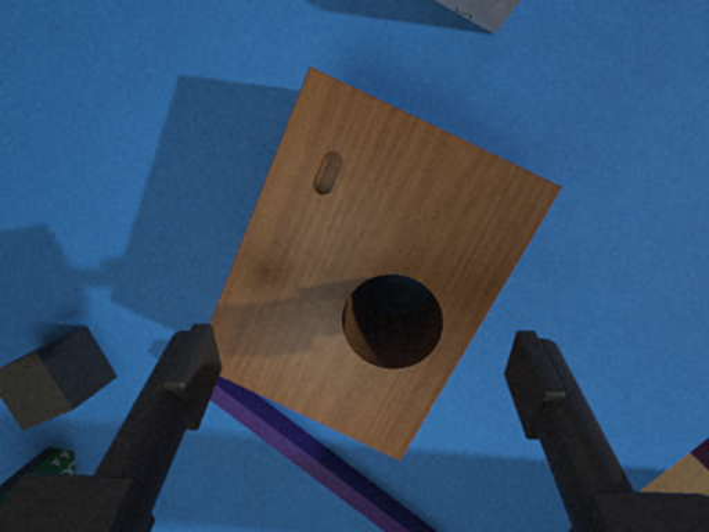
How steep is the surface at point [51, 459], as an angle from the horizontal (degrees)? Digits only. 90
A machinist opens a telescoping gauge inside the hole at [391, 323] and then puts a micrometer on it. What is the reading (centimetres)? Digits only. 4
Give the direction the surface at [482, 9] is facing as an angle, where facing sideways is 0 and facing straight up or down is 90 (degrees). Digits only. 0
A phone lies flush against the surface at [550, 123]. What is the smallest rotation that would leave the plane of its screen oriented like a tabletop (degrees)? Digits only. 0
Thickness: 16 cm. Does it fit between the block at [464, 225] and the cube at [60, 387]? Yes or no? no
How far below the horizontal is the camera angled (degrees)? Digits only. 75
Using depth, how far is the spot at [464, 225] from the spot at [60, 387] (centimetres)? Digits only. 22
